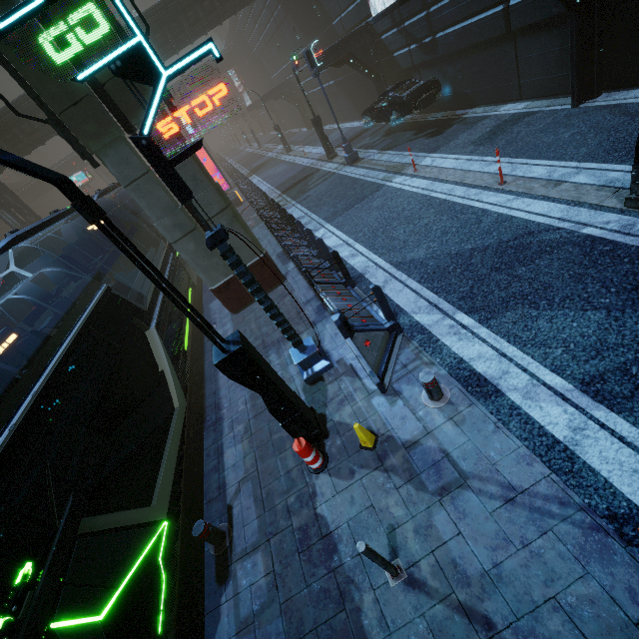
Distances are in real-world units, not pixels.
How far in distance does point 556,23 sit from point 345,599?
51.0ft

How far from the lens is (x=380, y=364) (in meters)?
6.05

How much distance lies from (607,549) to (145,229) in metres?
15.7

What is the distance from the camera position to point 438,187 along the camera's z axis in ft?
34.4

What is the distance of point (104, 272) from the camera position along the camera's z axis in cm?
851

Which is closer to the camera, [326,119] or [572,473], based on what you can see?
[572,473]

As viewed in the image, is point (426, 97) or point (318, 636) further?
point (426, 97)

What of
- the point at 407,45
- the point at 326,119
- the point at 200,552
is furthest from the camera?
the point at 326,119

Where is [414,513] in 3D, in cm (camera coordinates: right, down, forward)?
(125, 255, 420)

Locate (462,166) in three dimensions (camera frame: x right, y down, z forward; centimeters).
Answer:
(483, -517, 1078)

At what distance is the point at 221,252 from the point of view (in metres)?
5.29

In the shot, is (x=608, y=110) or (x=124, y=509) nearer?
(x=124, y=509)

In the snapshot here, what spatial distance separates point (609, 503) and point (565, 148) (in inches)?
357

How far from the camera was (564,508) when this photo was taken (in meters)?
3.54

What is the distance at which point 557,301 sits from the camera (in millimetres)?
5418

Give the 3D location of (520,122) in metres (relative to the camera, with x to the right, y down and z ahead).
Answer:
(6.93, -6.79, 11.01)

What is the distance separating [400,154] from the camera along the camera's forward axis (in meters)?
14.6

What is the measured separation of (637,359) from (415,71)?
1801 centimetres

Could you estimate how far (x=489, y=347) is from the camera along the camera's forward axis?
540cm

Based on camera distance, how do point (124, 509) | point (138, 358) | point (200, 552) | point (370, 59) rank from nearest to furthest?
1. point (124, 509)
2. point (200, 552)
3. point (138, 358)
4. point (370, 59)

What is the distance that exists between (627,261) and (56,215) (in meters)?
14.1

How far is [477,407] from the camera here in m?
4.79

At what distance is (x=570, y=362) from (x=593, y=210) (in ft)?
13.1
